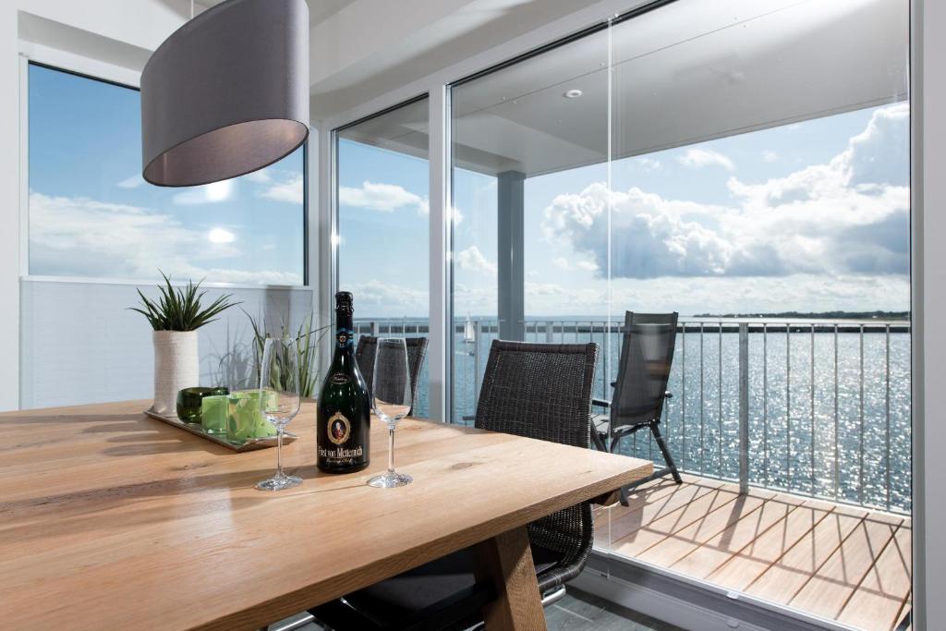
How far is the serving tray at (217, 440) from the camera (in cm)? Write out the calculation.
Endpoints: (145, 415), (295, 441)
Real span ~ 36.6 cm
Span in pixels = sqrt((295 - 145)**2 + (441 - 415)**2) = 152 px
Focal length ~ 610 px
Distance = focal length * real span / span in pixels = 610 * 36.6 / 152 = 146.9 cm
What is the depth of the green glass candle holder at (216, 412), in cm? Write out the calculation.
Endpoints: (215, 395), (215, 434)
Real span ~ 9.9 cm
Span in pixels = 434 - 395 = 39 px
Distance = focal length * real span / span in pixels = 610 * 9.9 / 39 = 154.8 cm
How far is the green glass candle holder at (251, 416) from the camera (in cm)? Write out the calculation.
Endpoints: (249, 389), (249, 441)
Real span ~ 12.1 cm
Span in pixels = 441 - 389 = 52 px
Distance = focal length * real span / span in pixels = 610 * 12.1 / 52 = 141.9 cm
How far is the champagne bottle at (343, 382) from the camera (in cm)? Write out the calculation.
Endpoints: (343, 290), (343, 473)
Real span ~ 35.8 cm
Span in pixels = 473 - 290 = 183 px
Distance = focal length * real span / span in pixels = 610 * 35.8 / 183 = 119.3 cm
